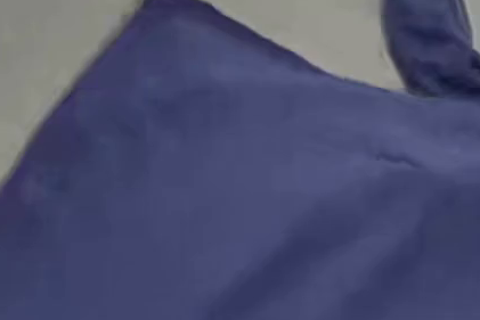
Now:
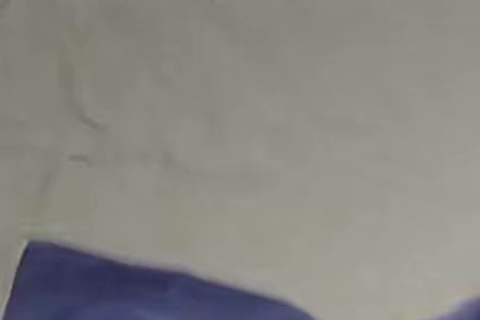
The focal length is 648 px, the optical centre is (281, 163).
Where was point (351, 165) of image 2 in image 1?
out of view
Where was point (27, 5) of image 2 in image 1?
out of view
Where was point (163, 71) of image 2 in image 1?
out of view
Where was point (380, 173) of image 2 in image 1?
out of view
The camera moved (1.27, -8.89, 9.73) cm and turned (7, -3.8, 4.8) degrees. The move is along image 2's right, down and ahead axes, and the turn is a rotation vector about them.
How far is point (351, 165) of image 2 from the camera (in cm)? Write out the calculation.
In image 1: out of view, so can't triangulate
Depth ≈ 42.9 cm
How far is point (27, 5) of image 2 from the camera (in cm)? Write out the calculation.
In image 1: out of view, so can't triangulate
Depth ≈ 47.2 cm
